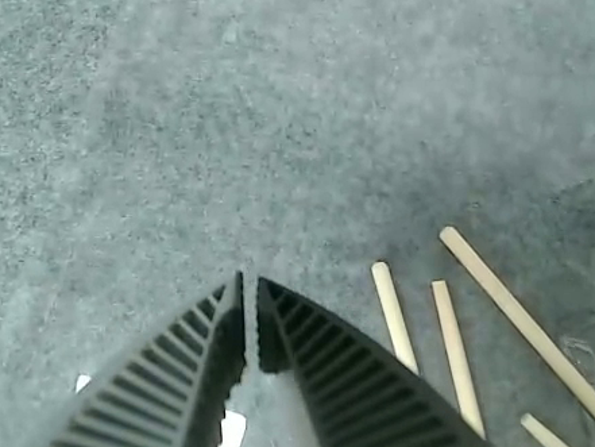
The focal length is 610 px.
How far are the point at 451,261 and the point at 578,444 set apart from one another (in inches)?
2.76

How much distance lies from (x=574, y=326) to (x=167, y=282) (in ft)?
0.45

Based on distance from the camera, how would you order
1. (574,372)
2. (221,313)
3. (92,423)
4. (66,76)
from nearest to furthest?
(92,423), (221,313), (574,372), (66,76)

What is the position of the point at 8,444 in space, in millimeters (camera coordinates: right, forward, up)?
(-99, 214, -76)

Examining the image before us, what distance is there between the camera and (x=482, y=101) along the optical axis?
212 mm

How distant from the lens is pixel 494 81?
212mm

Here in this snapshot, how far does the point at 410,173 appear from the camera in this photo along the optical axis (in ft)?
0.69

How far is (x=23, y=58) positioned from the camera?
22.4 centimetres

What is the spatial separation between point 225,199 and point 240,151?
1.8 centimetres

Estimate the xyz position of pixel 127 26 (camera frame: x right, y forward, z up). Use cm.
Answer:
(-6.3, 22.2, 7.3)

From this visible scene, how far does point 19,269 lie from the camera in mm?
218

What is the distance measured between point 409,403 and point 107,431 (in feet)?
0.14

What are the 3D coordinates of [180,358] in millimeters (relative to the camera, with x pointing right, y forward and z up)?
(-19, 100, -22)

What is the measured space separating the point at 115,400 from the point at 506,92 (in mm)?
172

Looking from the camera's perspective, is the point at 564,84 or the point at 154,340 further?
the point at 564,84

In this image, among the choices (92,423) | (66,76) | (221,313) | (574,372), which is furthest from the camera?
(66,76)

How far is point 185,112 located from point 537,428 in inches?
6.27

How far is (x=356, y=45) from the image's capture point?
0.22 meters

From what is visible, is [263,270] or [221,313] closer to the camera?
[221,313]

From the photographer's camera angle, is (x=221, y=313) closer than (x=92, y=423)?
No

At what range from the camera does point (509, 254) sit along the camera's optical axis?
208 millimetres

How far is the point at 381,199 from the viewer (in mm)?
212

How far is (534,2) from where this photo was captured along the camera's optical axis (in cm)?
21.3
